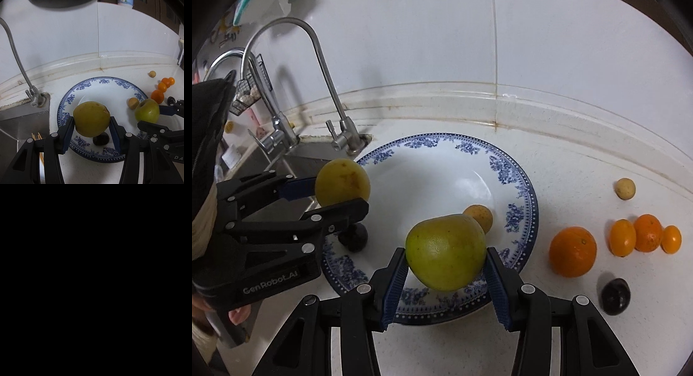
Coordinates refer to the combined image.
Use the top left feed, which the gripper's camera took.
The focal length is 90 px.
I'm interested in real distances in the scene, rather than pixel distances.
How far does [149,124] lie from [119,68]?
0.832 ft

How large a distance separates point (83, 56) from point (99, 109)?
8.95 inches

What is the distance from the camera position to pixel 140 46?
0.968 feet

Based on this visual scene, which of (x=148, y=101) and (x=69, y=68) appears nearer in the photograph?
(x=148, y=101)

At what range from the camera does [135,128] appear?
147 mm

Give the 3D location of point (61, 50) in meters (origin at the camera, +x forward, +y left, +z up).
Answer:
(0.236, 0.095, 0.129)

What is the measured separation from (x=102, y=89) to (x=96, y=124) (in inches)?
5.83

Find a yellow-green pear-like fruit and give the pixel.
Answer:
(91, 119)

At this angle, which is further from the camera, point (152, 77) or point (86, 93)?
point (152, 77)

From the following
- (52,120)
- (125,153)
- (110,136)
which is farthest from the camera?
(52,120)

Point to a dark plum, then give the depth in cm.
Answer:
(100, 139), 12.5 cm

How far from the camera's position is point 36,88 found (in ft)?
0.660

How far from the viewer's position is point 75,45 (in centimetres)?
24.0

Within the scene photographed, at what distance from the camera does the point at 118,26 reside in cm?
22.0

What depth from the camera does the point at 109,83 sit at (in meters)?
0.239

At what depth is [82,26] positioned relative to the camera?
200mm

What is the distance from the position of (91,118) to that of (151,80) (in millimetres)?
287

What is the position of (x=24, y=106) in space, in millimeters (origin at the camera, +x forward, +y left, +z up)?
(220, 224, -43)

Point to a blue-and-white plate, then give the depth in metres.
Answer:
(103, 86), 0.234 metres

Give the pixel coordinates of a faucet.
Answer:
(17, 56)

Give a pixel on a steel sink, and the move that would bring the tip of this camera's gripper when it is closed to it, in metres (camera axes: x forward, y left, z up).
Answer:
[21, 120], offset (0.057, 0.209, -0.042)

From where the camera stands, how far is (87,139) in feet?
0.447
